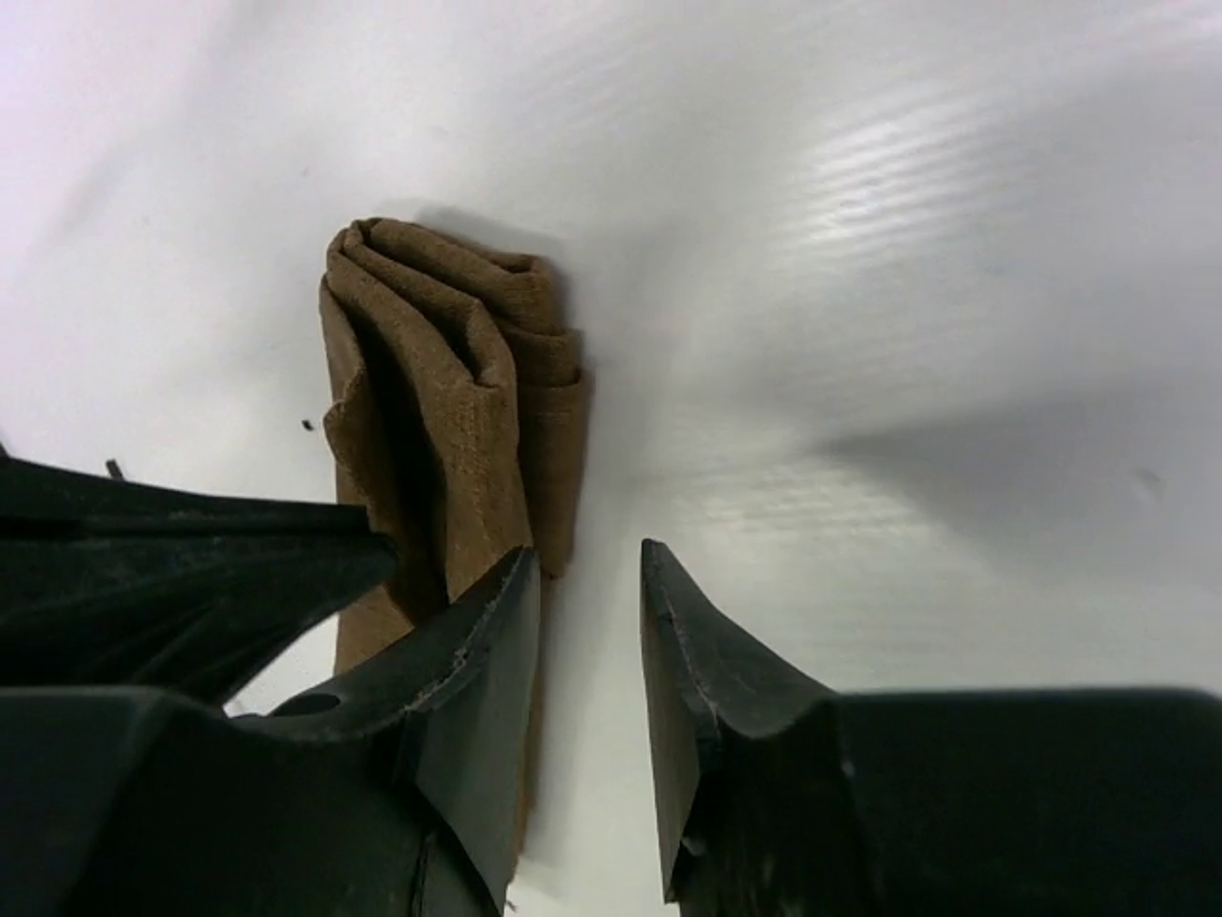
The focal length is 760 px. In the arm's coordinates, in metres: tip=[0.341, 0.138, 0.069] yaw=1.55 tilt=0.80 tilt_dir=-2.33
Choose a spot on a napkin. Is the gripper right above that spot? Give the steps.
Napkin: pixel (449, 409)
Going straight down, the gripper lands at: (704, 489)
Offset right in the image ~ -0.048 m
Offset up in the image ~ 0.020 m
Image right, in the arm's axes = (cos(yaw), sin(yaw)) = (cos(1.55), sin(1.55)) = (0.021, 1.000)
Image up, in the arm's axes = (-sin(yaw), cos(yaw)) = (-1.000, 0.021)
Move = offset right * image right + offset up * image up = -0.048 * (0.021, 1.000) + 0.020 * (-1.000, 0.021) = (-0.021, -0.048) m
Goal = tip + move = (0.341, 0.138) + (-0.021, -0.048) = (0.320, 0.090) m
Length of the move = sqrt((-0.021)**2 + (-0.048)**2) = 0.052 m
Lined up (within 0.02 m)? 0.052 >= 0.02, so no
